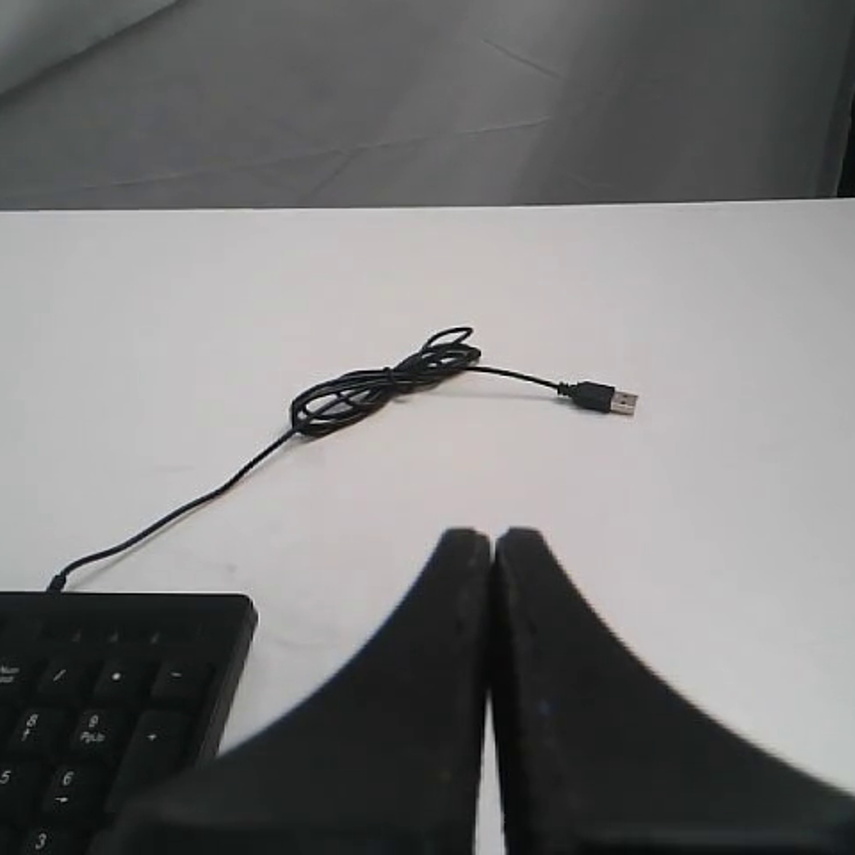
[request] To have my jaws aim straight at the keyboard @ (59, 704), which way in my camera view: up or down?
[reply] down
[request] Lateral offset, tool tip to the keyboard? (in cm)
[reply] left: 13.0
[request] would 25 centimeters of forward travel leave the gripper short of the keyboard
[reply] No
